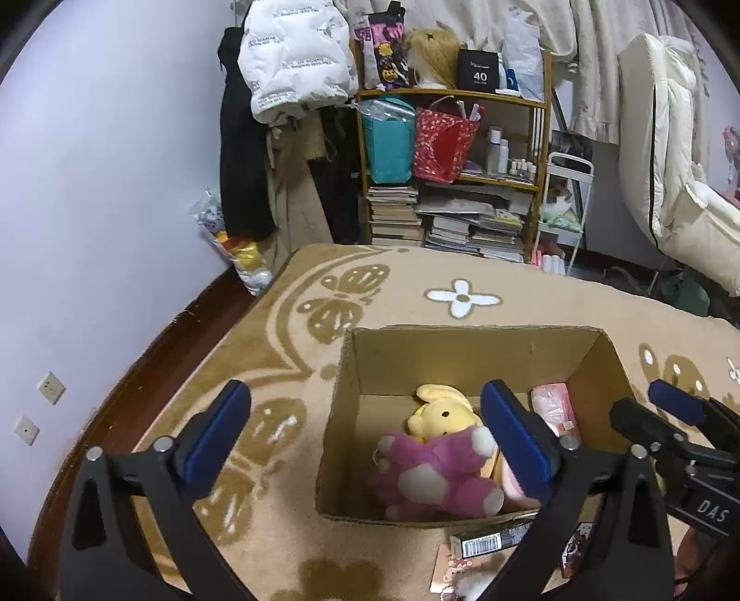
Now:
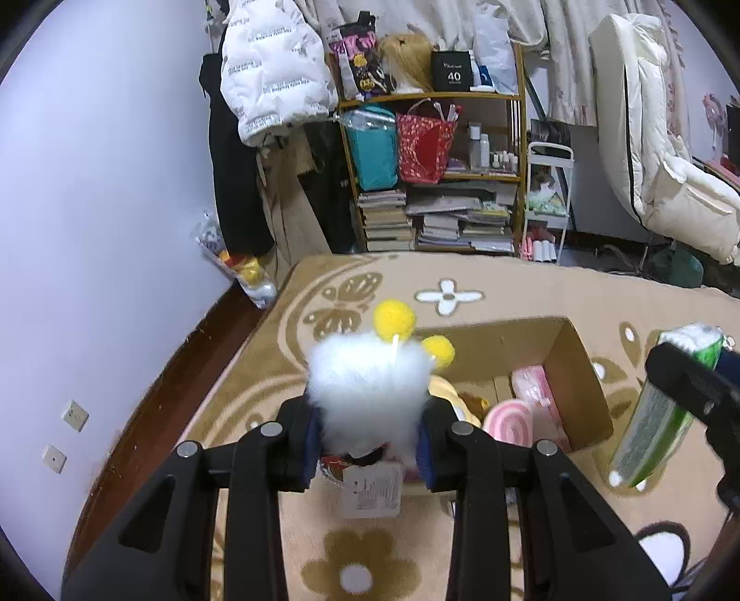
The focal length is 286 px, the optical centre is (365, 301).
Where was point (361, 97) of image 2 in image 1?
[382, 87]
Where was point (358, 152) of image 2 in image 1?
[373, 143]
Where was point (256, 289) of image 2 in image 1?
[252, 275]
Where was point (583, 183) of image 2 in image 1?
[598, 201]
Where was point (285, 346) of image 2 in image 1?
[274, 336]
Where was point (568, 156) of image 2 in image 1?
[587, 170]
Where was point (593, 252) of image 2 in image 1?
[601, 273]
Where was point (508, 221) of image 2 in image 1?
[520, 231]
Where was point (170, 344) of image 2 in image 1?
[157, 323]
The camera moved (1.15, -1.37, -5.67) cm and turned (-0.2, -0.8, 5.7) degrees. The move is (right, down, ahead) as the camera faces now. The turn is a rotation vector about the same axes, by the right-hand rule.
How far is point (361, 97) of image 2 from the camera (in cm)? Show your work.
In image 1: (382, 87)
Lens distortion: too large to triangulate
Estimated depth ≈ 85.4 cm
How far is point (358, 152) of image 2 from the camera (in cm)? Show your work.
In image 1: (373, 143)
Lens distortion: too large to triangulate
Estimated depth ≈ 95.1 cm
